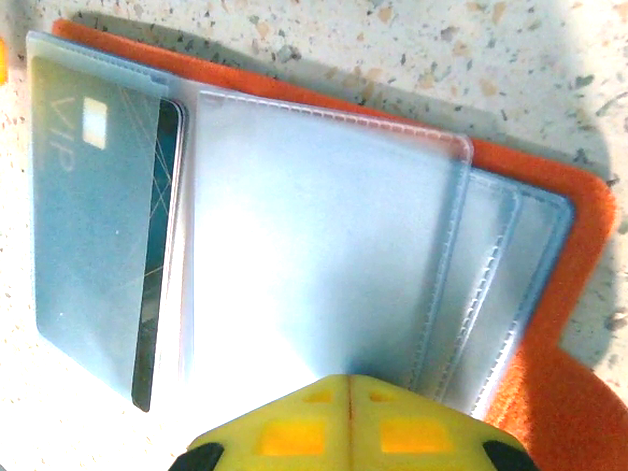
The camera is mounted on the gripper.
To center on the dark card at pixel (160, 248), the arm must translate left.
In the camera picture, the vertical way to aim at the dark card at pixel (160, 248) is up.
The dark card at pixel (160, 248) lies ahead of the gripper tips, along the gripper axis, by 23 millimeters.
